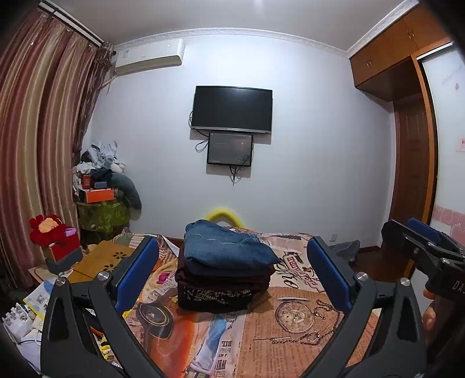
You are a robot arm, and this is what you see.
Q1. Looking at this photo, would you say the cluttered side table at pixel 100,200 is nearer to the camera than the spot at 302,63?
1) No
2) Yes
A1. 2

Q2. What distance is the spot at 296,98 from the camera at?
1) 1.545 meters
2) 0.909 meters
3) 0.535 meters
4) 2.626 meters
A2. 1

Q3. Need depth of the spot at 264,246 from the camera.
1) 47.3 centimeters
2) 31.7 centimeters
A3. 1

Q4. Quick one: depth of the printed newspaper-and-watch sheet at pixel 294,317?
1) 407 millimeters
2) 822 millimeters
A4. 1

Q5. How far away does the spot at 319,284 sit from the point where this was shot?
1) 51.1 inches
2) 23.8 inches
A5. 2

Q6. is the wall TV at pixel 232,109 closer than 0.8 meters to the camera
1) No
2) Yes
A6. 1

